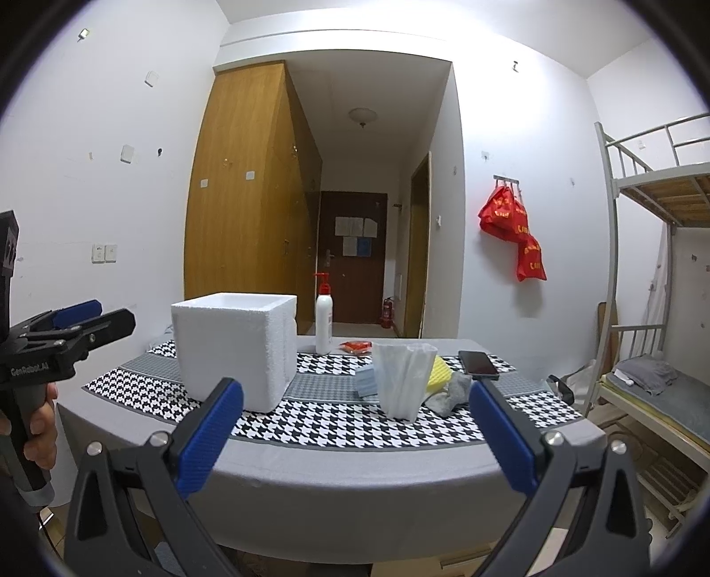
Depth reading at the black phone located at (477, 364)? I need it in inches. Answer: around 23.0 in
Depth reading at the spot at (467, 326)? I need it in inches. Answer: around 62.4 in
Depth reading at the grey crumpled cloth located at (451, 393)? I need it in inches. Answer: around 15.6 in
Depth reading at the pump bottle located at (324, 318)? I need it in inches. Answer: around 25.6 in
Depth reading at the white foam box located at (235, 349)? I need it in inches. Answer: around 14.2 in
